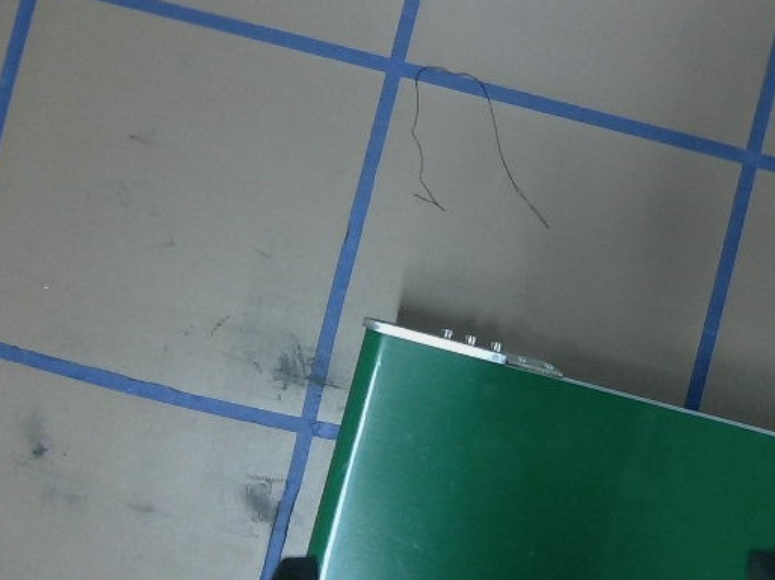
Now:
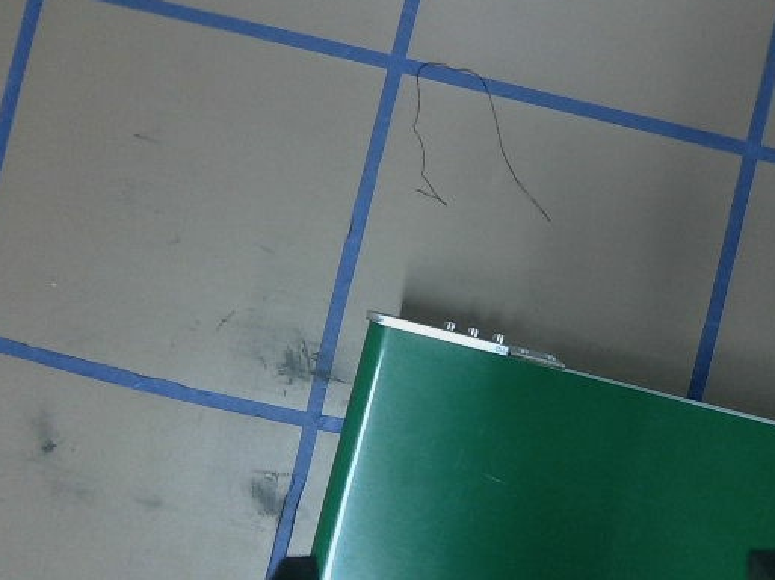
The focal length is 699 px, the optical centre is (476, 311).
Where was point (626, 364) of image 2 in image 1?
[623, 372]
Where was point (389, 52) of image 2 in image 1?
[387, 55]
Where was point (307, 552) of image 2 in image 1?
[304, 554]
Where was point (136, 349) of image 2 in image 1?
[129, 353]
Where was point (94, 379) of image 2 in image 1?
[86, 383]
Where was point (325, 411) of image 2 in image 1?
[320, 417]
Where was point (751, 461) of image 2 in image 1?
[749, 471]
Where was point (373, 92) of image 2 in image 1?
[372, 96]
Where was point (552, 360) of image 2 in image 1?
[550, 368]
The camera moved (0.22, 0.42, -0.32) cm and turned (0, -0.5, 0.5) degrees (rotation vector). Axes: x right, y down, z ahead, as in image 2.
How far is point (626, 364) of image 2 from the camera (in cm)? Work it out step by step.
In image 1: (623, 372)
Lens distortion: small
Without the rotation = (623, 372) rotated by (0, 0.5, -0.5) degrees = (630, 371)
Shift in y = 371 - 364 = 7 px, too small to triangulate
Depth by eye: about 46.3 cm
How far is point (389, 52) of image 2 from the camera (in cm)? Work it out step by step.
In image 1: (387, 55)
Lens distortion: small
Without the rotation = (387, 55) rotated by (0, 0.5, -0.5) degrees = (391, 56)
Shift in y = 56 - 52 = 4 px, too small to triangulate
Depth by eye: about 46.1 cm
